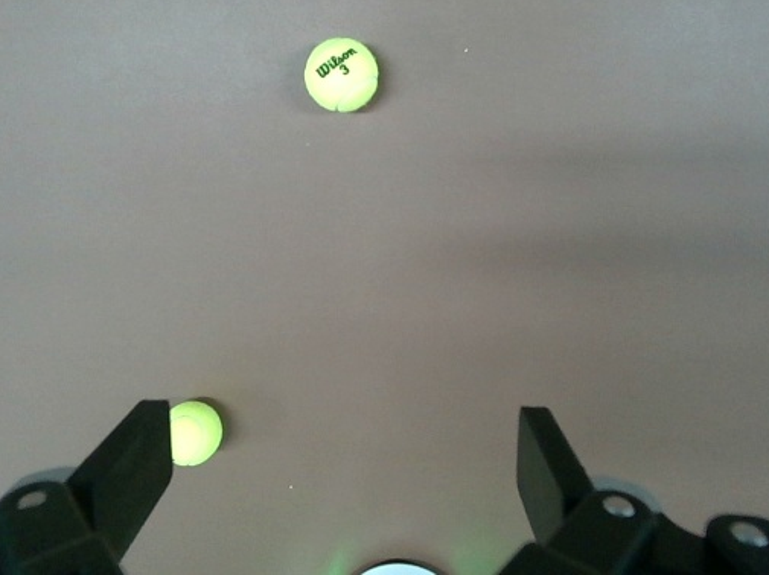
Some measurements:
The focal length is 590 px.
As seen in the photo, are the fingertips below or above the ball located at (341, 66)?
below
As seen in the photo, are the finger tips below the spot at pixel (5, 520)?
no
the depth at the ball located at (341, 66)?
approx. 52.8 cm
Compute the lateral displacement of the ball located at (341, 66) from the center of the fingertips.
left: 2.7 cm
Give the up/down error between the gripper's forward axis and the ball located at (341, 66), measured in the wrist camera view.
up: 16.4 cm
